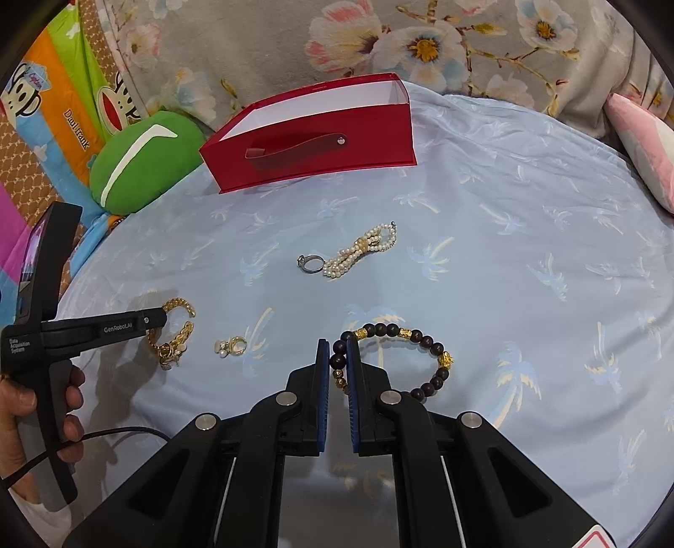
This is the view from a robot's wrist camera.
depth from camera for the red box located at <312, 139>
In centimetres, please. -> Depth: 30.5 centimetres.
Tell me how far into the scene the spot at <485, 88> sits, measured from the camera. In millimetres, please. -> 407 millimetres from the camera.
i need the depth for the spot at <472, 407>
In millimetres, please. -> 121 millimetres or so.
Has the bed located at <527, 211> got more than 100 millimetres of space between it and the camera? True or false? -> true
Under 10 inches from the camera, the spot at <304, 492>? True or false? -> true
